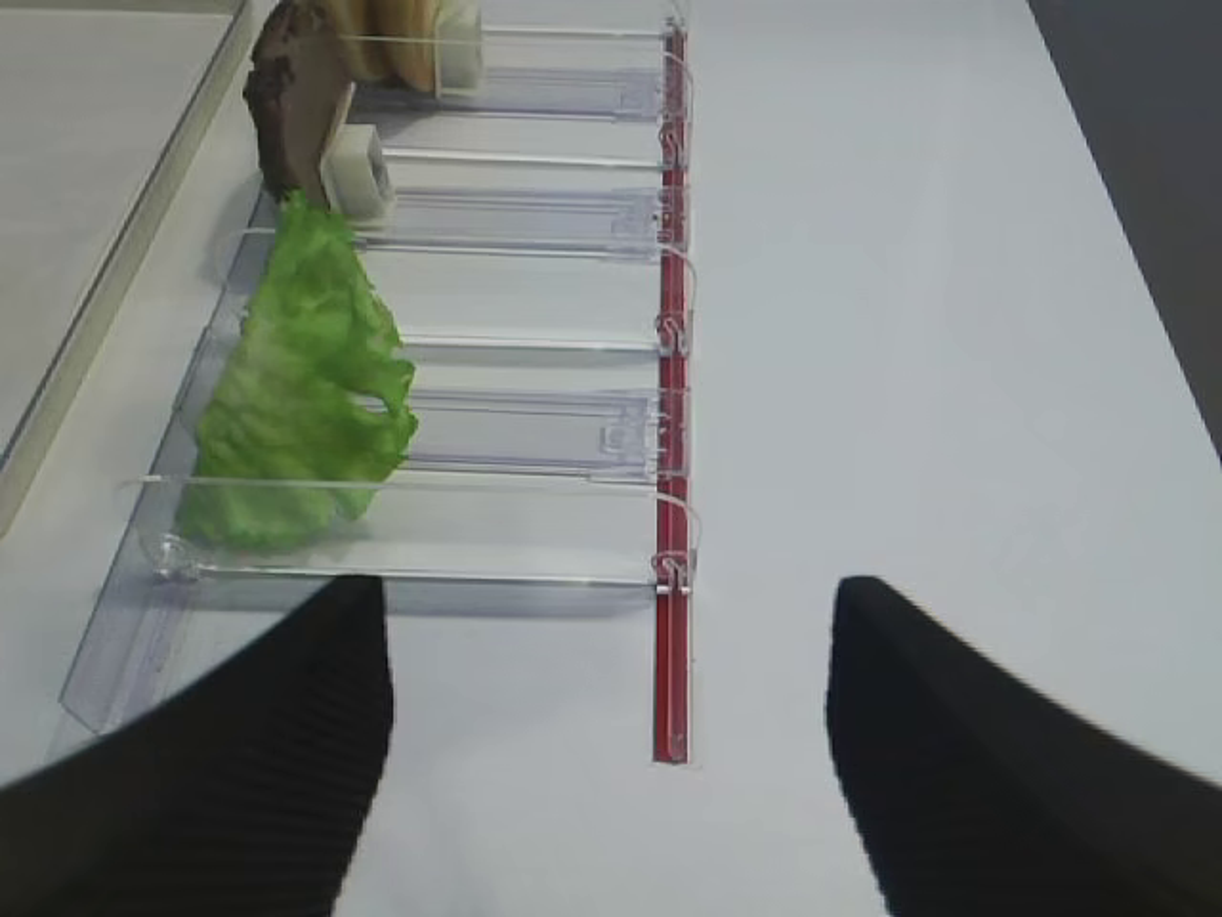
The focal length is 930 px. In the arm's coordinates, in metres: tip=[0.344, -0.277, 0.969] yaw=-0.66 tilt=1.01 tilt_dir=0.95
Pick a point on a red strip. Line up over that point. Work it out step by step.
Red strip: pixel (669, 383)
Spot straight below the gripper: (644, 879)
Error right in the image: about 0.012 m
Error up in the image: about 0.178 m
Image right, in the arm's axes = (cos(yaw), sin(yaw)) = (cos(-0.66), sin(-0.66)) = (0.790, -0.613)
Image up, in the arm's axes = (-sin(yaw), cos(yaw)) = (0.613, 0.790)
Move = error right * image right + error up * image up = 0.012 * (0.790, -0.613) + 0.178 * (0.613, 0.790) = (0.119, 0.133) m
Goal = tip + move = (0.344, -0.277) + (0.119, 0.133) = (0.463, -0.144) m
Length of the move = sqrt(0.119^2 + 0.133^2) = 0.178 m
Lined up already (within 0.02 m)? 0.178 >= 0.02, so no
